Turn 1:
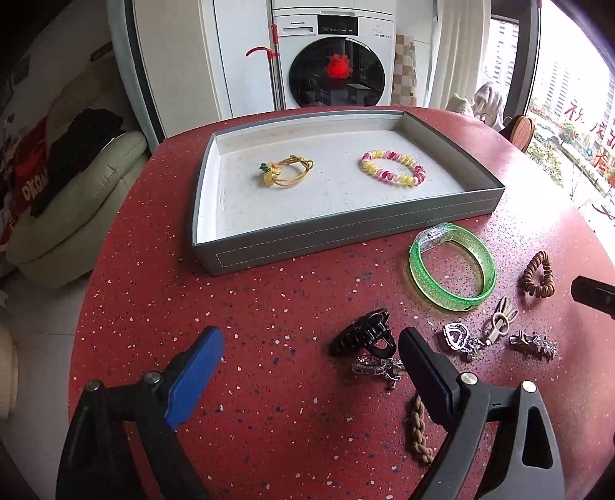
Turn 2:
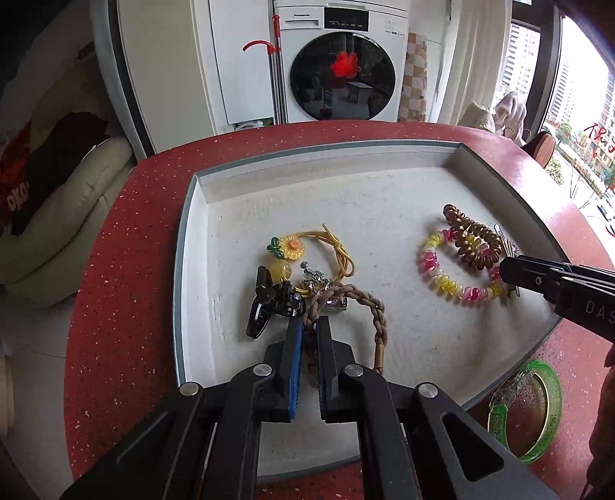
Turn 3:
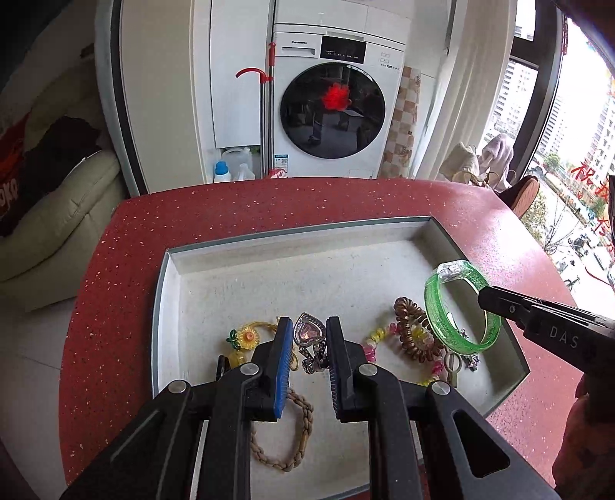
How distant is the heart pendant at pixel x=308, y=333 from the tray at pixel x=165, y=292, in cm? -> 12.9 cm.
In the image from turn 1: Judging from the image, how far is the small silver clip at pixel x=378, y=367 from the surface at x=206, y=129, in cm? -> 47.5 cm.
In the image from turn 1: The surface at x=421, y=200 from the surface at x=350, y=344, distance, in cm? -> 11.5 cm.
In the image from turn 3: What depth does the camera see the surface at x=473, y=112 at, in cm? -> 70.8 cm.
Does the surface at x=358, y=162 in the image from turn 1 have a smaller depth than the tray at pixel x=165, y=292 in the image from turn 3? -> No.
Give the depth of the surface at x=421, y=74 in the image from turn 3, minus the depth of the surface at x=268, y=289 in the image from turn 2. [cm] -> 70.5 cm.
